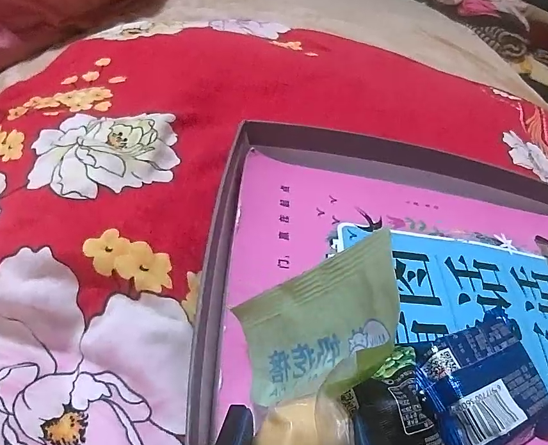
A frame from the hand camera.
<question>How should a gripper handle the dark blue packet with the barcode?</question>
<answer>Grip it gently by an edge so the wrapper doesn't tear and its contents aren't crushed.</answer>
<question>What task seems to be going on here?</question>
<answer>Sorting packets in a box</answer>
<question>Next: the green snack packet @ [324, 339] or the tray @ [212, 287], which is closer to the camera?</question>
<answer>The nearer to the camera, of the green snack packet @ [324, 339] and the tray @ [212, 287], is the green snack packet.</answer>
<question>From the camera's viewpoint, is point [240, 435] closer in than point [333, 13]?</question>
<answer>yes</answer>
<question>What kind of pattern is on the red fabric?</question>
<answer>Floral</answer>
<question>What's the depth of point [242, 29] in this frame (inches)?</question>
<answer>In camera coordinates, point [242, 29] has a depth of 19.6 inches.</answer>
